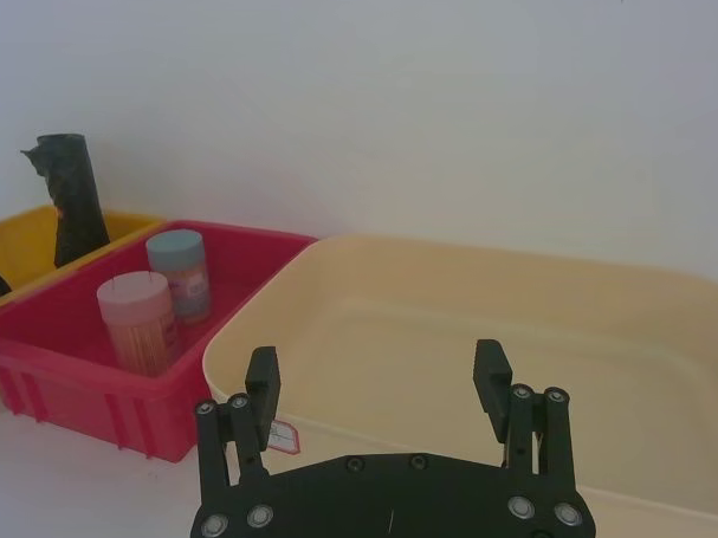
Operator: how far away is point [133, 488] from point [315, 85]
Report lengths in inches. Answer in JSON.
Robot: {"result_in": 13.3}
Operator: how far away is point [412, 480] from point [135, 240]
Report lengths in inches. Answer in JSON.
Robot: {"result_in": 16.5}
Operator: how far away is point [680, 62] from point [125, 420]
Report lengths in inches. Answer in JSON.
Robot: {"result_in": 17.2}
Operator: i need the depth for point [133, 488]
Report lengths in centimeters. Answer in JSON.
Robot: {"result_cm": 28.7}
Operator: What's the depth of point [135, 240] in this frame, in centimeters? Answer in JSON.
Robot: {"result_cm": 45.2}
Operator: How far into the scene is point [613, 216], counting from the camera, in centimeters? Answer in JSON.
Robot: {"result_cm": 38.1}
